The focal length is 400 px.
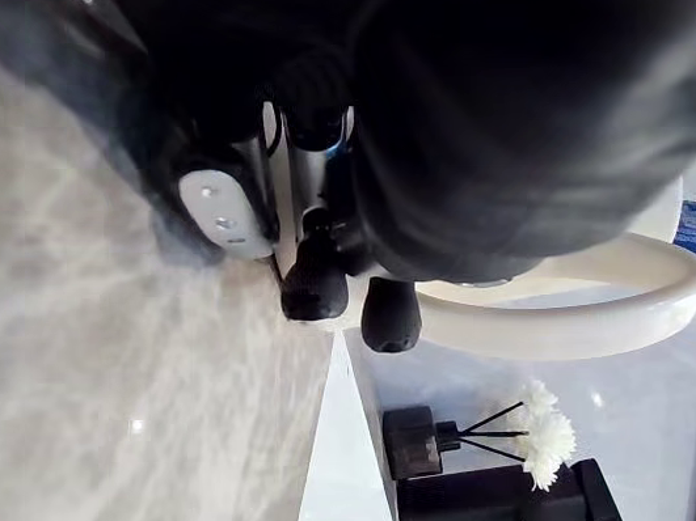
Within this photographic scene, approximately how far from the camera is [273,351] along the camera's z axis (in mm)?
154

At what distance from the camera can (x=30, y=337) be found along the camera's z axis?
3.41 inches

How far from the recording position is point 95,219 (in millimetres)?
103

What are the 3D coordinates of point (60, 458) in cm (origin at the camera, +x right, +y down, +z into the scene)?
(-6.3, 4.4, 8.9)

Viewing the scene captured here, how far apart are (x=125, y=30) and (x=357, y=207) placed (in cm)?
5.9

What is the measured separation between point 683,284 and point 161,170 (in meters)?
0.172

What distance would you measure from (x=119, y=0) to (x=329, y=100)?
3.8 cm

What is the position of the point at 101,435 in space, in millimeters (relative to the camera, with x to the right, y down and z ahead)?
(-60, 43, 100)

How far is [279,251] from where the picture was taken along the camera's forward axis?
0.479 feet

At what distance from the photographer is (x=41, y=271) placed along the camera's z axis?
0.295 ft

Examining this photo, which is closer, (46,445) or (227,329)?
(46,445)

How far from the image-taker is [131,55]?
0.291 feet

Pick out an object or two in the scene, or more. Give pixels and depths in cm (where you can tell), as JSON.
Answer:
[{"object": "black faucet", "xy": [503, 517]}, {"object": "handle", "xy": [570, 320], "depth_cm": 12.5}]

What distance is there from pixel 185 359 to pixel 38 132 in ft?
0.216

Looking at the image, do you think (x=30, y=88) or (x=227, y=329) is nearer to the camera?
(x=30, y=88)

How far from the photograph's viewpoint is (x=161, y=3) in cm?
6.7

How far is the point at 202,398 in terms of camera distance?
12.0 centimetres
